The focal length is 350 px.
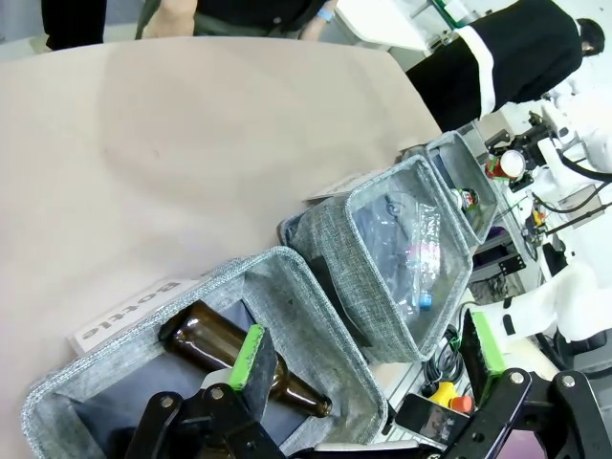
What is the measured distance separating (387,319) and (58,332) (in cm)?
33.0

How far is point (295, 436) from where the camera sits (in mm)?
341

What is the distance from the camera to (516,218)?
1595mm

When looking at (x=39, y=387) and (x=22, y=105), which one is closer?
(x=39, y=387)

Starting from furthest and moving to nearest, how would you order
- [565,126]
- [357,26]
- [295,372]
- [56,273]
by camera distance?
[357,26], [565,126], [295,372], [56,273]

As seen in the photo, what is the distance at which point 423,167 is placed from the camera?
0.554 m

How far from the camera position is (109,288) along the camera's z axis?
286 mm

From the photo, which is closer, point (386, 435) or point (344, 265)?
point (344, 265)

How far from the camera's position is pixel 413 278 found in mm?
526

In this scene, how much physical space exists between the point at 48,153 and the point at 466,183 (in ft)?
2.883

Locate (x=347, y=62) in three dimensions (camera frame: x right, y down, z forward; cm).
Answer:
(9.7, -39.9, 73.5)

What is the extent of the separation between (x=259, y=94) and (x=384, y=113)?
354mm

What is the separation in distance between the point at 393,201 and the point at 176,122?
38.2 cm

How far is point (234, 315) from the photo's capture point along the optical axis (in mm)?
351

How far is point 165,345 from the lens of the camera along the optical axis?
277 millimetres

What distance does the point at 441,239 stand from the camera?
1.940ft

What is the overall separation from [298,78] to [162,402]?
59.7 centimetres

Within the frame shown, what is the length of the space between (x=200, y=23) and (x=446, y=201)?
54.1 cm

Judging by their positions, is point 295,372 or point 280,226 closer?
point 295,372

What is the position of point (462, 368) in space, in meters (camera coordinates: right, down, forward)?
(0.400, 0.343, 0.781)

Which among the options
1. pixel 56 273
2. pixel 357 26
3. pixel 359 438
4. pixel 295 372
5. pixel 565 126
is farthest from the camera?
pixel 357 26

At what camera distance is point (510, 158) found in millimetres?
617

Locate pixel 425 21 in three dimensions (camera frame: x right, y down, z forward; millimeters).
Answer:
(685, -1226, 1653)
